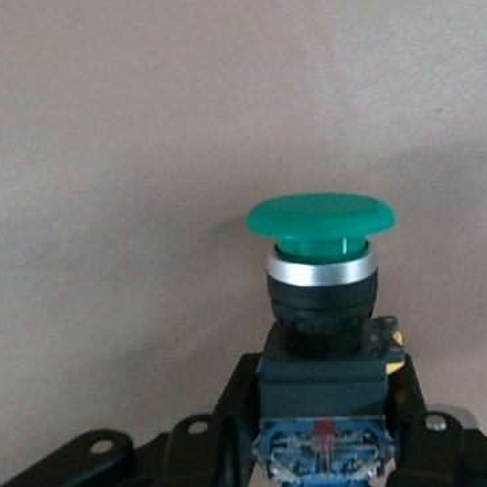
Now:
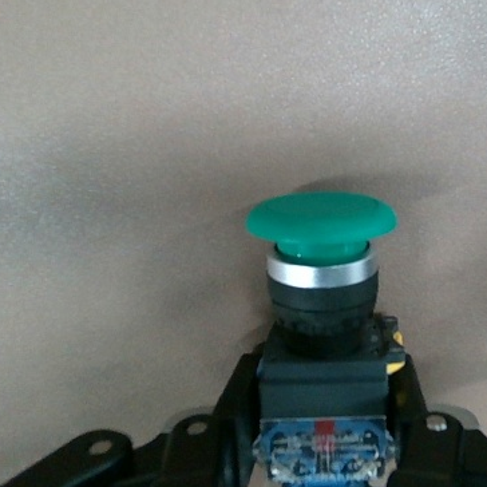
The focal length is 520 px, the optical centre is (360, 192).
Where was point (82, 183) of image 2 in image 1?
[264, 153]
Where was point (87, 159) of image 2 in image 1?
[269, 134]
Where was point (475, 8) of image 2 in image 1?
out of view
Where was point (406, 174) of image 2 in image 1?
out of view
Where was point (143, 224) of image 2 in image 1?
[310, 184]
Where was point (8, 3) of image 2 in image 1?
[216, 18]
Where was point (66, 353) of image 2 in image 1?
[245, 290]
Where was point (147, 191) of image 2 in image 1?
[314, 159]
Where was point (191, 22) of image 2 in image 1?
[350, 28]
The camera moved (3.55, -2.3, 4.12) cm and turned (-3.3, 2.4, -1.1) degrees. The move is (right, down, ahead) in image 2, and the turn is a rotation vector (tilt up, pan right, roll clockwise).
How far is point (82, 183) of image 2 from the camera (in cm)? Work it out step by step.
Same point in image 1: (264, 153)
Lens distortion: small
Without the rotation = (264, 153) rotated by (3.3, -2.4, 1.1) degrees = (242, 120)
Disparity in x = 242 - 82 = 160 px
Pixels from centre = 242 - 360 = -118 px
Depth = (focal length × move right - pixels from centre × move ahead) / disparity = (520 × 3.55 - (-118) × 4.12) / 160 = (1846 - (-486.16)) / 160 = 2332.16 / 160 = 14.6 cm
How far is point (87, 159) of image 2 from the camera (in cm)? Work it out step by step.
Same point in image 1: (269, 134)
Lens distortion: small
Without the rotation = (269, 134) rotated by (3.3, -2.4, 1.1) degrees = (247, 101)
Disparity in x = 247 - 87 = 160 px
Pixels from centre = 247 - 360 = -113 px
Depth = (focal length × move right - pixels from centre × move ahead) / disparity = (520 × 3.55 - (-113) × 4.12) / 160 = (1846 - (-465.56)) / 160 = 2311.56 / 160 = 14.4 cm
